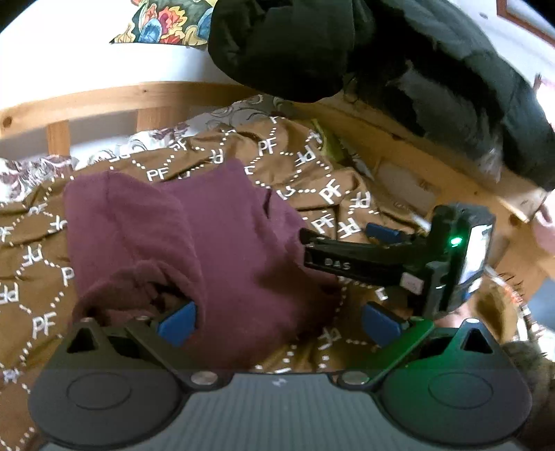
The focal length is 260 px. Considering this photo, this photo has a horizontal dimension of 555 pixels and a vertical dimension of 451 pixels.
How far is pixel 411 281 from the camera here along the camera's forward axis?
0.165 m

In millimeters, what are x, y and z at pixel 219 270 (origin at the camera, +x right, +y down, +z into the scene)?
(-66, 42, 271)

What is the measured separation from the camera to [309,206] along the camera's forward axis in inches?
15.42

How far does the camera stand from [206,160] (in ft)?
1.350

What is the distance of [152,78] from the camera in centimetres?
47.5

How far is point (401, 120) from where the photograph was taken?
435 mm

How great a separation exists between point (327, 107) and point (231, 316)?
56.0 centimetres

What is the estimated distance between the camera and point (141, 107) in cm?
44.3

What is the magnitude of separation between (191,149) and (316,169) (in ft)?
0.710

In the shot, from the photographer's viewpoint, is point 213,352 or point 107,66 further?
point 107,66

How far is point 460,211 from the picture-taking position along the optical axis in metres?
0.139

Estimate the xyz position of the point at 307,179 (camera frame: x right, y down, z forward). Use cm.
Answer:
(4.3, -8.3, 40.7)

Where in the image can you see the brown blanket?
(34, 250)

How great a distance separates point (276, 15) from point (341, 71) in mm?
154

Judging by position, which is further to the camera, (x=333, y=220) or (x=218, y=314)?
(x=333, y=220)

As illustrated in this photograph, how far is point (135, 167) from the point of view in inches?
13.86

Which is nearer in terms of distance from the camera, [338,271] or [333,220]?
[338,271]

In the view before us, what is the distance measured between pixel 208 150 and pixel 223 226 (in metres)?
0.170
